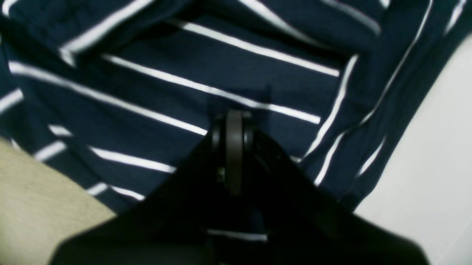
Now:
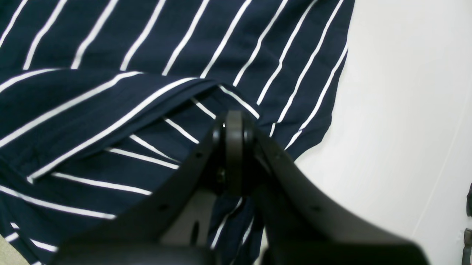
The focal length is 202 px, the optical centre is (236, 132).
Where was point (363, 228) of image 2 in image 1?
on the gripper
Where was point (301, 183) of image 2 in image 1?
on the gripper
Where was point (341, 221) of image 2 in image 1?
on the gripper
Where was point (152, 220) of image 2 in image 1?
on the gripper
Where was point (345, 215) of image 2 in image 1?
on the gripper
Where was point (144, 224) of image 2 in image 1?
on the gripper
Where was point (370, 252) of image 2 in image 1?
on the gripper
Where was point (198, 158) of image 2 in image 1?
on the gripper
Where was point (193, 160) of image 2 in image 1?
on the gripper
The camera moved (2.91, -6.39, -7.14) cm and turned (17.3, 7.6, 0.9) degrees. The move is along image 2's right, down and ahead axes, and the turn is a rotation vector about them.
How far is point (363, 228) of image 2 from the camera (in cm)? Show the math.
In image 1: it moves with the camera, so can't triangulate
Depth ≈ 5.1 cm
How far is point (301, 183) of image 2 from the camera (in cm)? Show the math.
In image 1: it moves with the camera, so can't triangulate
Depth ≈ 6.9 cm
